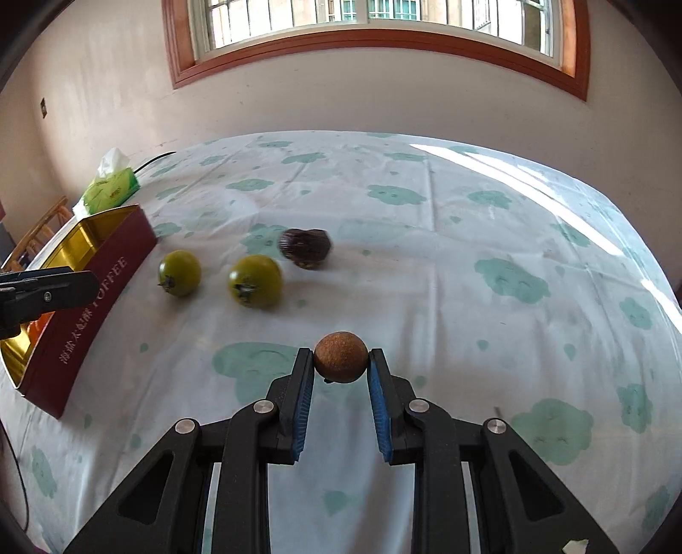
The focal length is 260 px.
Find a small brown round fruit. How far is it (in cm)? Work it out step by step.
Position in the image: (341, 357)
Opposite edges: (314, 359), (368, 355)
Apparent span = sqrt((368 - 314)**2 + (359 - 355)**2) = 54 px
Physical span ~ 2.3 cm
Distance = focal length * physical span / apparent span = 260 * 2.3 / 54 = 11.1 cm
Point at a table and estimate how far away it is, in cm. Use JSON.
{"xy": [469, 239], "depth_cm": 21.3}
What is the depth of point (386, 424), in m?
0.072
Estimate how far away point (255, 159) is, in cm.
38.0
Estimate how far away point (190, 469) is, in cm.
4.9
